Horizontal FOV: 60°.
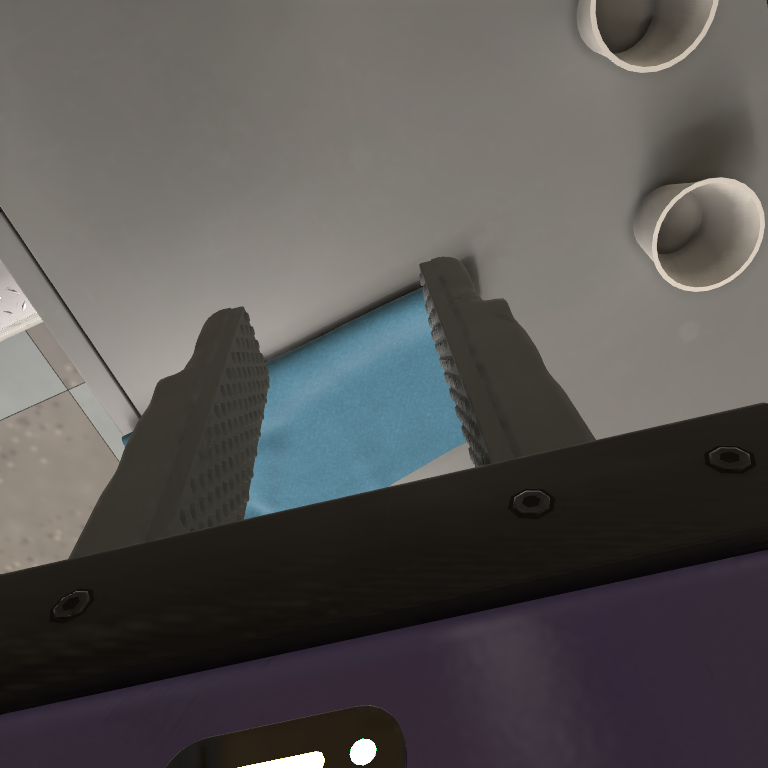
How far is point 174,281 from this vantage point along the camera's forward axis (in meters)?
0.397

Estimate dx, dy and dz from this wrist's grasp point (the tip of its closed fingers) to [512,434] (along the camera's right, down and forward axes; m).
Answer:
(0.031, 0.024, -0.086)

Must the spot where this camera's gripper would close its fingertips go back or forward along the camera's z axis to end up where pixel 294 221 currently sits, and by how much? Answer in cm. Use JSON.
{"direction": "forward", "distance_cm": 20.2}

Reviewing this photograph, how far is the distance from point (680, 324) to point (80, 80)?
0.381 metres

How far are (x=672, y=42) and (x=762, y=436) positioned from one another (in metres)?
0.331

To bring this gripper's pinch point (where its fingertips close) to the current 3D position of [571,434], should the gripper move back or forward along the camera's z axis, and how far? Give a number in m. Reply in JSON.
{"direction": "back", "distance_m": 0.089}

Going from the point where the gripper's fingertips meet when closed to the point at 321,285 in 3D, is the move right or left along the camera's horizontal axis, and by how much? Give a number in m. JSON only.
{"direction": "left", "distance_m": 0.026}

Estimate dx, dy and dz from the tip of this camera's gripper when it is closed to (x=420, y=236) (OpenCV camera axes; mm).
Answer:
(34, -71, 210)

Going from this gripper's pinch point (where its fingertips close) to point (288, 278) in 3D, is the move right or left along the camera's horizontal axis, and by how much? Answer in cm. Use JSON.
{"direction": "left", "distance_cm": 4.6}

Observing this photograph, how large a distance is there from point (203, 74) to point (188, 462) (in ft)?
0.999

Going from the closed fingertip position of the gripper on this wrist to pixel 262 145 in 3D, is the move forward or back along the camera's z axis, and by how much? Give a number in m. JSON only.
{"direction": "forward", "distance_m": 0.184}

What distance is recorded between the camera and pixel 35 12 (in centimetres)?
33.7

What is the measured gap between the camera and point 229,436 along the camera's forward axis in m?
0.139

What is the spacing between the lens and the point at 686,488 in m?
0.066

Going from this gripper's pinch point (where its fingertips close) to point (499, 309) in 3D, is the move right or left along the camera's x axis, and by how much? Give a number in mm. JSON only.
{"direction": "right", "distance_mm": 36}

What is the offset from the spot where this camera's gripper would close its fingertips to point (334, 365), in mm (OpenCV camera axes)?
(-19, 5, 228)

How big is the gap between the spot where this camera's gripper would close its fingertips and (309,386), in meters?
0.238

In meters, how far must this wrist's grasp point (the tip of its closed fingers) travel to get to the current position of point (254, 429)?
0.043

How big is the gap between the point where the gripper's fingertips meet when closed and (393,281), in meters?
0.225

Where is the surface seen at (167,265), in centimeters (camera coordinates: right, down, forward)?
(-12.9, -7.0, 39.3)
